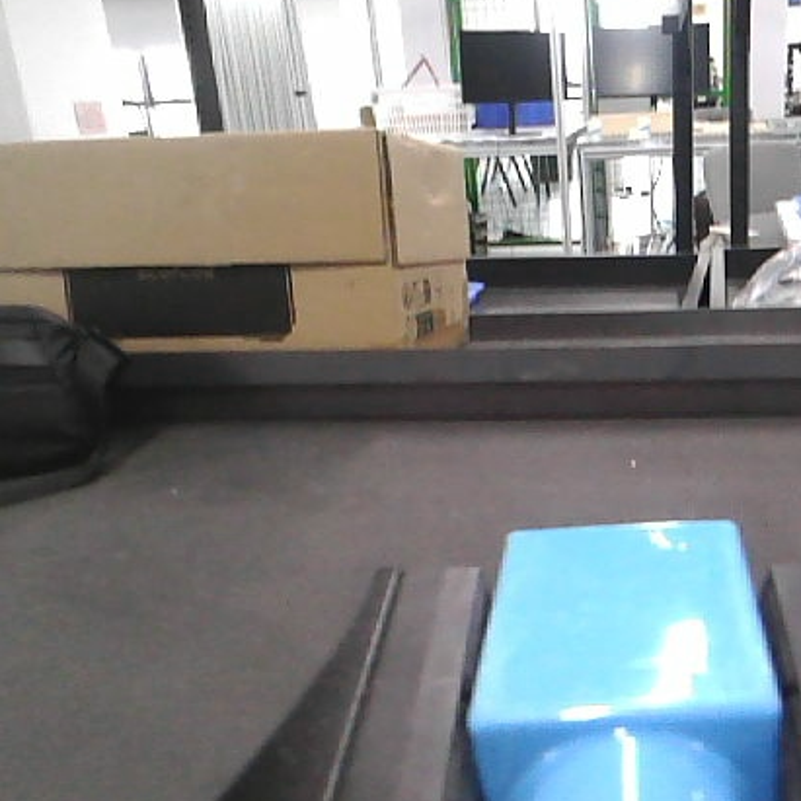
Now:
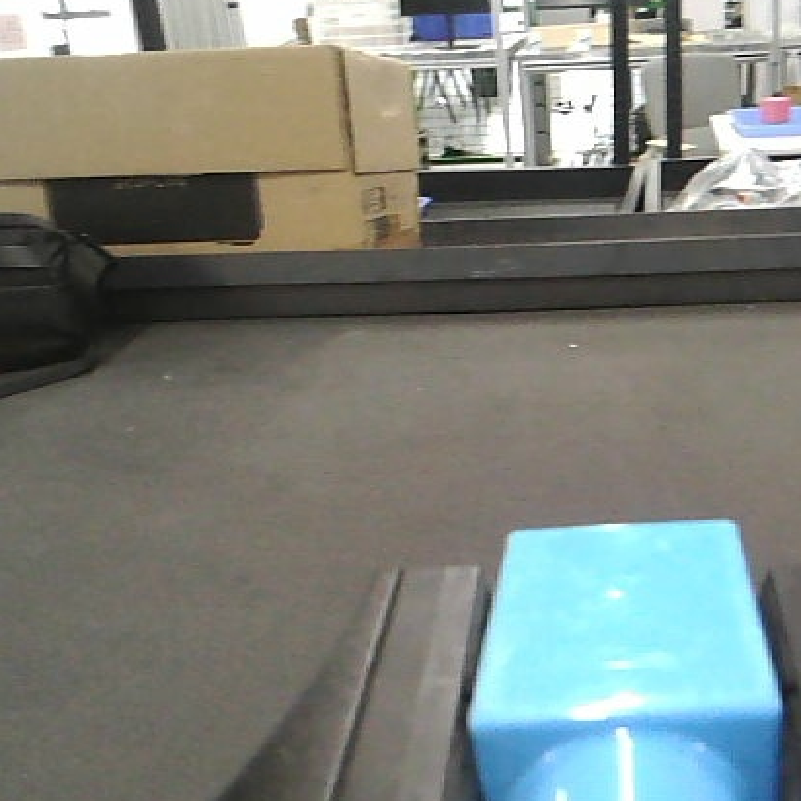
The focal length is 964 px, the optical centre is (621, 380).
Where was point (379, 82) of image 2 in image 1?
[426, 169]
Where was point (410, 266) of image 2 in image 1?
[452, 367]
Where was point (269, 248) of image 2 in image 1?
[300, 345]
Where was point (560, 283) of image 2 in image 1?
[618, 388]
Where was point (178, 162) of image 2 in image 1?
[207, 252]
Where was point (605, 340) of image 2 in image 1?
[668, 456]
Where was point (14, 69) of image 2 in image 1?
[40, 151]
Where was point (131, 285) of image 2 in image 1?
[151, 383]
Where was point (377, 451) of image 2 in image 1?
hidden
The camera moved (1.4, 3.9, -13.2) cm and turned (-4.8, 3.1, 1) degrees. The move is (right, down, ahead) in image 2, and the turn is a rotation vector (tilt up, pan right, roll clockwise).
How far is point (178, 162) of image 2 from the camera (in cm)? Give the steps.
In image 1: (207, 252)
Lens distortion: small
Corrected for the turn = (207, 252) rotated by (4.8, -3.1, -1) degrees = (134, 172)
Disparity in x = 134 − 178 = -44 px
Pixels from centre = 134 − 621 = -487 px
Depth = (focal length × move right − pixels from centre × move ahead) / disparity = (964 × 1.4 − (-487) × (-13.2)) / (-44) = (1349.6 − 6428.4) / (-44) = -5078.8 / (-44) = 115.4 cm
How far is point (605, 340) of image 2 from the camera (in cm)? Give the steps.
In image 1: (668, 456)
Lens distortion: small
Corrected for the turn = (668, 456) rotated by (4.8, -3.1, -1) degrees = (616, 375)
Disparity in y = 375 − 340 = 35 px
Pixels from centre = 375 − 380 = -5 px
Depth = (focal length × move down − pixels from centre × move ahead) / disparity = (964 × 3.9 − (-5) × (-13.2)) / 35 = (3759.6 − 66) / 35 = 3693.6 / 35 = 105.5 cm
